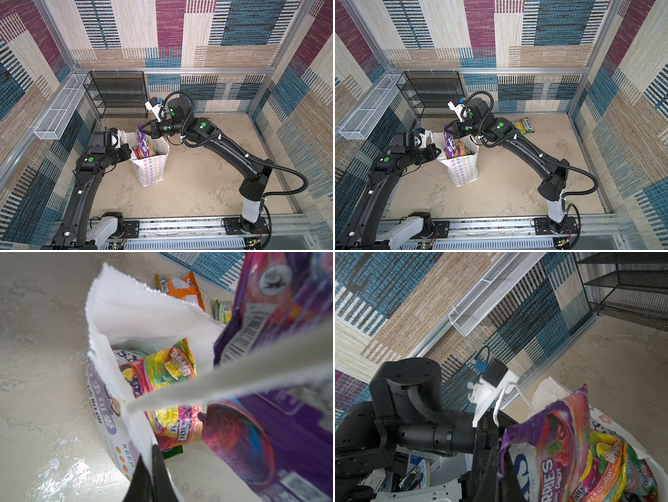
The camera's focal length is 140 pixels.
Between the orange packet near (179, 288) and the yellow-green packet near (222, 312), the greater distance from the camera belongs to the yellow-green packet.
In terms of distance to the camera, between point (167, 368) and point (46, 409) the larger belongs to point (46, 409).
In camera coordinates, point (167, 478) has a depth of 6.7 centimetres.
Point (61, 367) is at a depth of 26.2 centimetres.
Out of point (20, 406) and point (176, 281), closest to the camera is point (20, 406).
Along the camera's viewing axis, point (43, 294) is 26.0 centimetres out.
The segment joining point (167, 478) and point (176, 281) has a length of 47.0 centimetres.
